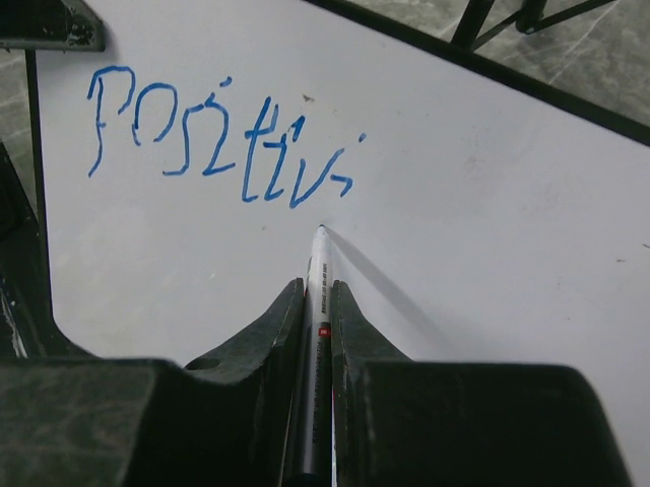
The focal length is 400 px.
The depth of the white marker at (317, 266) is 0.154 m.
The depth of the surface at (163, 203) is 0.222 m.
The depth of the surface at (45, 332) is 0.400 m.
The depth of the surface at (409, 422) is 0.030 m.
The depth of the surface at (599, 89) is 0.339 m.
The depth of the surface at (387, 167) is 0.175 m.
